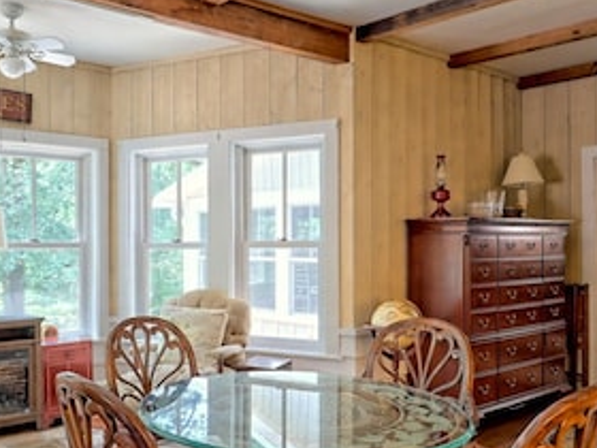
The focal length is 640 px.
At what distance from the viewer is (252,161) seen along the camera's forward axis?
492 cm

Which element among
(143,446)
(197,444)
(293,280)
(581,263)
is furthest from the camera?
(581,263)

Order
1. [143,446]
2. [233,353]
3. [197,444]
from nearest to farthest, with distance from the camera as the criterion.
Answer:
[143,446]
[197,444]
[233,353]

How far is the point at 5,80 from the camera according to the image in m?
4.55

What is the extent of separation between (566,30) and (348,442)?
12.8ft

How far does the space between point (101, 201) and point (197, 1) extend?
2.15 meters

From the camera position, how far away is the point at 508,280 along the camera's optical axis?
4.94 metres

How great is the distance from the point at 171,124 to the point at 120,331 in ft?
8.26

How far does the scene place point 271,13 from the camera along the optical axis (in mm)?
4003

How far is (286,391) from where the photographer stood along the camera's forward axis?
2.63 meters

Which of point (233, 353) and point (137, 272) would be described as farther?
point (137, 272)

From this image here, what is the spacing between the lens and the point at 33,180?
4.86 m

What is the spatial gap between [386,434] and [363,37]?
3.14 m

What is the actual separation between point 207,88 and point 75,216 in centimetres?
152

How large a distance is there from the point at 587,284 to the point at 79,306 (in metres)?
4.26

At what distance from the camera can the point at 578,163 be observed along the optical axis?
5867 mm

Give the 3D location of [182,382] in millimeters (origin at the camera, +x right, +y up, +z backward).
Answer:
(-513, -692, -2719)

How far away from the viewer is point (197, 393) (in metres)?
2.52

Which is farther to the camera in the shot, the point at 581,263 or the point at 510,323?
the point at 581,263

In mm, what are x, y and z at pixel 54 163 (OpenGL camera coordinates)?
(-2006, 498, -5006)

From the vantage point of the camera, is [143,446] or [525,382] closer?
[143,446]

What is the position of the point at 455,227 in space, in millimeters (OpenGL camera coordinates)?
(1023, -29, -4579)

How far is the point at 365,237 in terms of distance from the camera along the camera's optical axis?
453 centimetres
